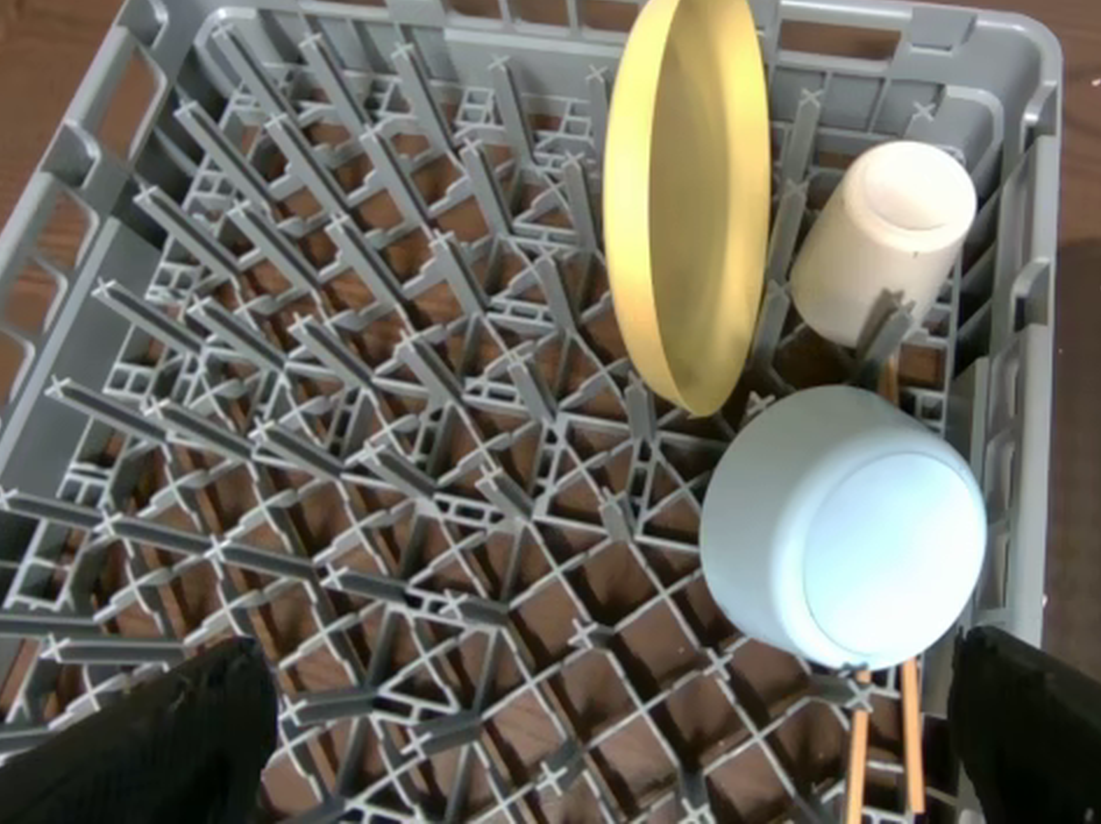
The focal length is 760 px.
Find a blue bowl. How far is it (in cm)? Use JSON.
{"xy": [843, 522], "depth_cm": 27.4}
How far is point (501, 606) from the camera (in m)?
0.37
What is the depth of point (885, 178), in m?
0.32
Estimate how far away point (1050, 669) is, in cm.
7.8
